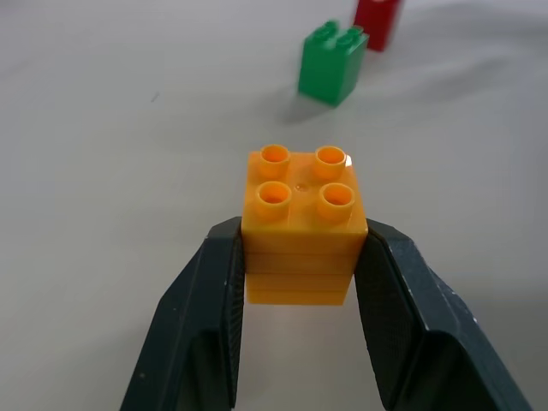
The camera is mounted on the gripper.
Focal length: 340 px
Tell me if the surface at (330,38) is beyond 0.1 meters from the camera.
yes
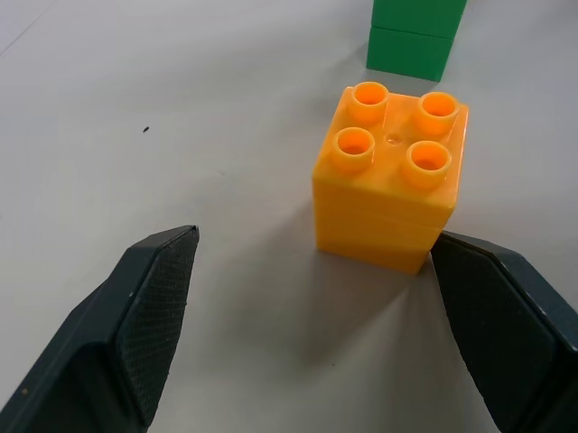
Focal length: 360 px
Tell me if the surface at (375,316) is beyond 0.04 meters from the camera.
yes
